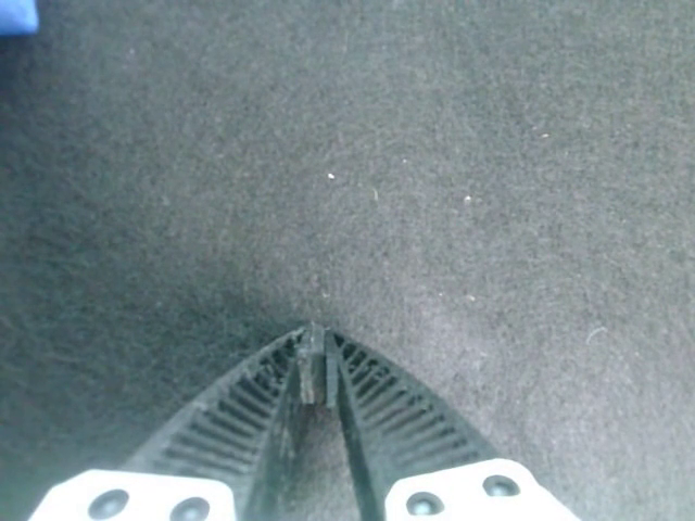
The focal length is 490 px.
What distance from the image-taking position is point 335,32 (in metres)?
0.144

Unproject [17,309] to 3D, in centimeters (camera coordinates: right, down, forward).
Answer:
(-8.7, 1.3, 12.6)

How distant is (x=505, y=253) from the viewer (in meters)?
0.149

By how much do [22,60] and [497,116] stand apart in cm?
13.4

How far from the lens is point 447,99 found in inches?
5.88

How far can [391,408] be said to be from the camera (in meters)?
0.098

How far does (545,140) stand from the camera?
153 millimetres

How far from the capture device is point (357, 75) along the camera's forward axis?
0.475 feet

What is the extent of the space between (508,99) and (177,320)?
0.118 m

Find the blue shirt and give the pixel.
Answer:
(16, 14)

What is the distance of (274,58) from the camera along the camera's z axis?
0.141 metres

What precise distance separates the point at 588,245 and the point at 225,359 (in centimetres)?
11.4

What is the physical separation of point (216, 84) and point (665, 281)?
0.487 feet

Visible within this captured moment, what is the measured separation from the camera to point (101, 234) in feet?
0.429

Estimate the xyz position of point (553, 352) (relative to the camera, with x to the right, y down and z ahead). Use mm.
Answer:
(60, 28, 148)
